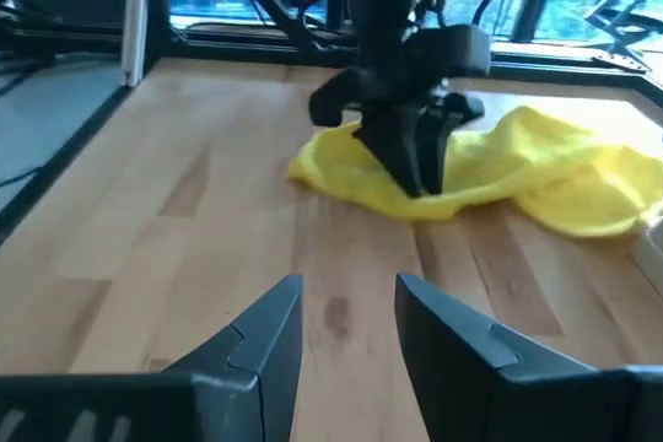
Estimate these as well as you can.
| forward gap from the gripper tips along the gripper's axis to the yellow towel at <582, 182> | 9.9 inches. |
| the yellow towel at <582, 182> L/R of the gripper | Right. |
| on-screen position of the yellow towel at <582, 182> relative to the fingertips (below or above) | Above. |
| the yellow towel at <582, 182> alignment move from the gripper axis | Right 9.2 inches, down 1.4 inches. |
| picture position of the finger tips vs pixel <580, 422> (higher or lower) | Higher. |
